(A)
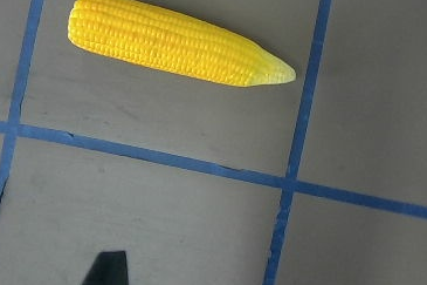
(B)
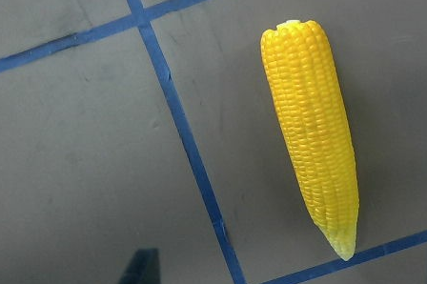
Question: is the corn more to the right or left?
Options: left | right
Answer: right

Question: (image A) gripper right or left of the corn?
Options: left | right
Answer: right

